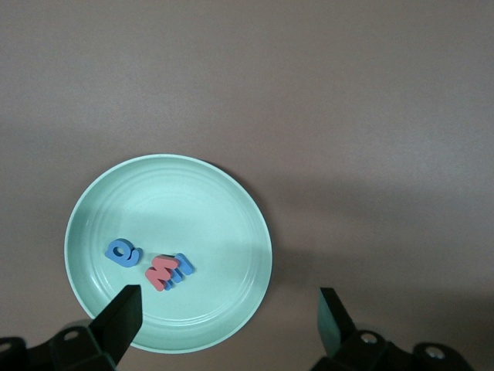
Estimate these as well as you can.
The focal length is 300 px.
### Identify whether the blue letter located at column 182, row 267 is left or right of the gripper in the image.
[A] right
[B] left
[B] left

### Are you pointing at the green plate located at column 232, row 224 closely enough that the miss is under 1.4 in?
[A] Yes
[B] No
[A] Yes

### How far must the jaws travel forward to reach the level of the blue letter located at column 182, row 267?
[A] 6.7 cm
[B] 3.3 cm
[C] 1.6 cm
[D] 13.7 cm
[D] 13.7 cm

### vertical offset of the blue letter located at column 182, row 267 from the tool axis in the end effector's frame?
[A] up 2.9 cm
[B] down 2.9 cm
[B] down 2.9 cm

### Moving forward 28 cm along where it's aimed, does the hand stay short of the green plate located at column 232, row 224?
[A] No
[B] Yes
[A] No

